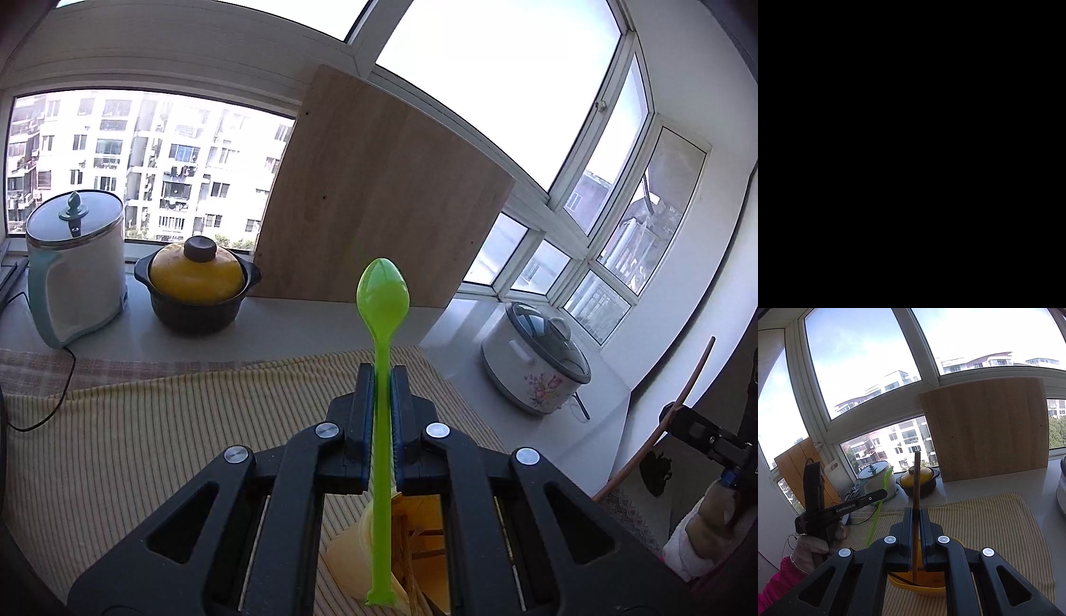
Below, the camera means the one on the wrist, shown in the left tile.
[request] In terms of depth, which comes first from the camera: the green plastic spoon at (x=381, y=303) or the leaning wooden board at (x=379, y=189)?
[reply] the green plastic spoon
[request] does the floral rice cooker at (x=535, y=365) sit closer to the lens than the spot at pixel (x=567, y=208) does
Answer yes or no.
[reply] yes
[request] Do you think the yellow lid at (x=197, y=288) or the spot at pixel (x=593, y=474) is closer to the camera?
[reply] the yellow lid at (x=197, y=288)
[request] Say how far the leaning wooden board at (x=379, y=189) is from the floral rice cooker at (x=535, y=365). Report lengths in cm. A rough figure will do.
[reply] about 45 cm
[request] How far back from the lens is the spot at pixel (x=566, y=243) (cm)? A rough figure will do.
[reply] about 117 cm
[request] With the spot at pixel (x=283, y=441) as zero, what's the depth of the spot at pixel (x=203, y=197) (cm)? A rough figure will do.
[reply] about 13 cm
[request] Give the 3D distance separating the green plastic spoon at (x=381, y=303) and the yellow lid at (x=197, y=288). Report lengths in cm. A rough figure will do.
[reply] about 31 cm
[request] What distance is the spot at pixel (x=446, y=386) from the camera at (cm)? A rough figure will do.
[reply] about 53 cm
